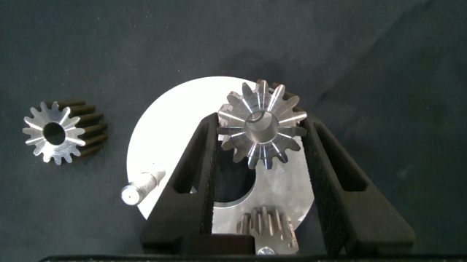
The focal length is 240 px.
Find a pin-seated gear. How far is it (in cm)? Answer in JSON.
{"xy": [261, 131], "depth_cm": 10.7}
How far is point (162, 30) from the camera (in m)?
0.161
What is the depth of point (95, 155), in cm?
18.1
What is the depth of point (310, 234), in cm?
18.0
